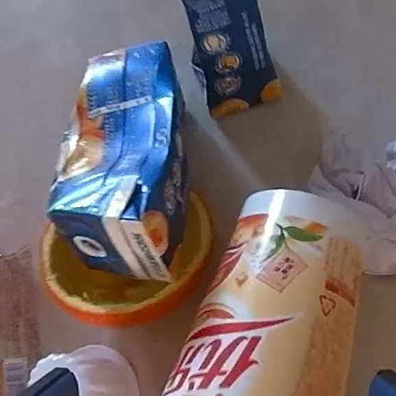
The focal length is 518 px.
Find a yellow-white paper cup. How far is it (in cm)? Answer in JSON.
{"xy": [263, 345], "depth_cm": 18.9}
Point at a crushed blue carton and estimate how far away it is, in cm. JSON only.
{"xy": [118, 165], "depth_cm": 22.0}
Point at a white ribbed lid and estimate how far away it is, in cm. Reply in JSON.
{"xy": [106, 387], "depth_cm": 25.1}
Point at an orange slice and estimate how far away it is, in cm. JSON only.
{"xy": [126, 286], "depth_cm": 24.3}
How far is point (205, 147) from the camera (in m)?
0.290
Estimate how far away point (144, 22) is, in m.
0.312
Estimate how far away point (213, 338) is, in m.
0.197
